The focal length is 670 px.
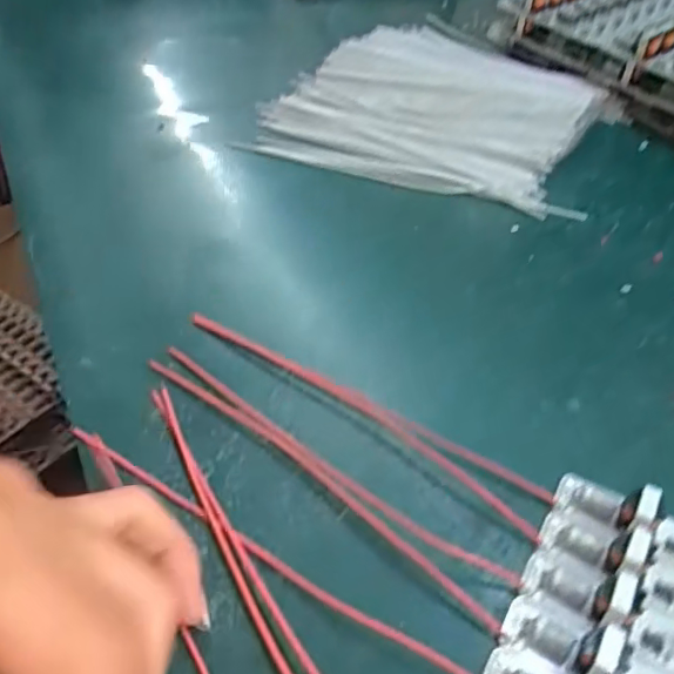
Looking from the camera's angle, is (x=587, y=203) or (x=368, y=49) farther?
(x=368, y=49)

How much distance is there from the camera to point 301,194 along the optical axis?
0.321 metres

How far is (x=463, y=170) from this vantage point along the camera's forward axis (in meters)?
0.307

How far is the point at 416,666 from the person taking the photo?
0.170 metres

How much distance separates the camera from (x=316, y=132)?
336mm

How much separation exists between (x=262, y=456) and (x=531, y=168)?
0.188 m

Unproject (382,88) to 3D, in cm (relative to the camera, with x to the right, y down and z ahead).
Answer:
(2.3, -12.7, 34.3)

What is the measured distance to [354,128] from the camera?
33.4 cm

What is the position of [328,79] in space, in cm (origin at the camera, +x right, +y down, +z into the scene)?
(-0.5, -13.5, 35.1)

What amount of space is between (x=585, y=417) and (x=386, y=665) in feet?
0.340

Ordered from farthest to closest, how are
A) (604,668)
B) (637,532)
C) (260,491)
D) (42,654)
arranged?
(260,491)
(637,532)
(604,668)
(42,654)

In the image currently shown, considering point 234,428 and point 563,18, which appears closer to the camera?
point 234,428

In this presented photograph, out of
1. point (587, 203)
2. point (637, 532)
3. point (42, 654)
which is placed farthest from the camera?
point (587, 203)

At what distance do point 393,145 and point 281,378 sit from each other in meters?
0.152

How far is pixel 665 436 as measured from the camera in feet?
0.710

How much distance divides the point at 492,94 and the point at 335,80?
0.082 meters

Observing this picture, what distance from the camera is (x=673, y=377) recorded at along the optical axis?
0.760 feet

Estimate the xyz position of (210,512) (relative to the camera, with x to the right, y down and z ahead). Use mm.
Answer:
(-37, 51, 194)

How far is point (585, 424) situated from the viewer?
0.723 feet

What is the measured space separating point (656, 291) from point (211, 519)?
0.187 m

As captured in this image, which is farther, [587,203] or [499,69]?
[499,69]

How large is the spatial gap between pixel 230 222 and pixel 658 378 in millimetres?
219

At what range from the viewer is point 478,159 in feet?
1.017
